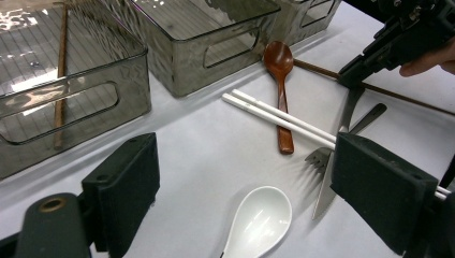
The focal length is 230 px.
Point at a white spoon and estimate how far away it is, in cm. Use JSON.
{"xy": [263, 217], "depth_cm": 19.4}
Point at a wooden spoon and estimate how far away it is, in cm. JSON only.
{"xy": [278, 59], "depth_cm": 31.8}
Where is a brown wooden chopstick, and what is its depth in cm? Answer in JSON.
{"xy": [298, 63], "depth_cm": 34.3}
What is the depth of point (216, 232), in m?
0.192
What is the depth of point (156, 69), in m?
0.269
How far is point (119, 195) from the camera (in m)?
0.067
